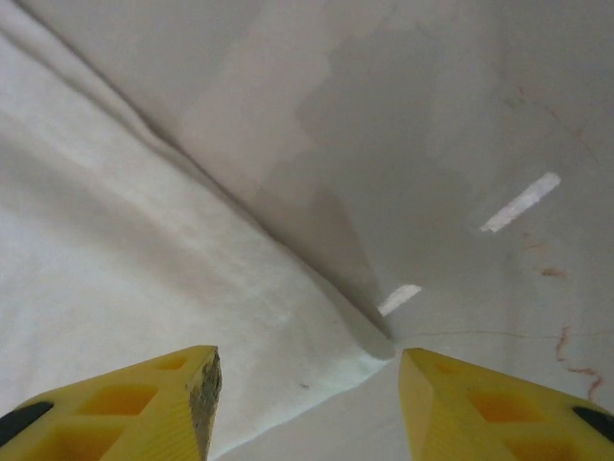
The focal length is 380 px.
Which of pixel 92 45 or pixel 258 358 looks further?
pixel 258 358

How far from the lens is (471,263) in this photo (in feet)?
0.350

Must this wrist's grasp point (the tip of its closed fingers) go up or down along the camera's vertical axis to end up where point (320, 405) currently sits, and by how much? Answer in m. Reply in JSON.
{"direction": "down", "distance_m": 0.030}

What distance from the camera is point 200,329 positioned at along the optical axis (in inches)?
5.22

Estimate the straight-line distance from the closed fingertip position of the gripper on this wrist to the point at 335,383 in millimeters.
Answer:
43

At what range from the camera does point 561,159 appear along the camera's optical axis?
0.093m

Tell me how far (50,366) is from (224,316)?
8.5 centimetres

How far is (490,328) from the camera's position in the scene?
113 millimetres

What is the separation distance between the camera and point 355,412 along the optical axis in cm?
13.4

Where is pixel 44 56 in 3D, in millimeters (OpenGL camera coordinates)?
(-75, 50, -107)

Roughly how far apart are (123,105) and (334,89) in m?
0.061

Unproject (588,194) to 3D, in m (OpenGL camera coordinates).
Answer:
(0.072, 0.009, -0.095)

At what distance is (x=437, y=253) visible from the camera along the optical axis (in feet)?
0.352

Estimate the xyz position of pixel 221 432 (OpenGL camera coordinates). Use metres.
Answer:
(-0.034, -0.081, -0.150)

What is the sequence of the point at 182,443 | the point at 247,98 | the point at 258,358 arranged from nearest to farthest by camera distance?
1. the point at 182,443
2. the point at 247,98
3. the point at 258,358

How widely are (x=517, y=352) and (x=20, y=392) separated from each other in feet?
0.646

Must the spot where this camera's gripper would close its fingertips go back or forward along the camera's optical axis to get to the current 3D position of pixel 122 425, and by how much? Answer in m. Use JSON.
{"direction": "back", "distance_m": 0.035}

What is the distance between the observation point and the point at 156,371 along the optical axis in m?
0.076

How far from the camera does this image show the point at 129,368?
3.09 inches

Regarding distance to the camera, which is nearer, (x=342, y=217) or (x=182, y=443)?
(x=182, y=443)

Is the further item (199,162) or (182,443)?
(199,162)

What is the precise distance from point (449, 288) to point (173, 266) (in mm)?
87

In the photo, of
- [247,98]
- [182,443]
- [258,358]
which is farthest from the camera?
[258,358]

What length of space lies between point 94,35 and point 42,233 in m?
0.069

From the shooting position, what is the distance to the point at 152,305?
13.2cm

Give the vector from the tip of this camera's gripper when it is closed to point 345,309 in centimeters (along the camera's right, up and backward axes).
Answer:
(1.2, 0.9, -2.5)

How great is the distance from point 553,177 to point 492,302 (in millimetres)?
38
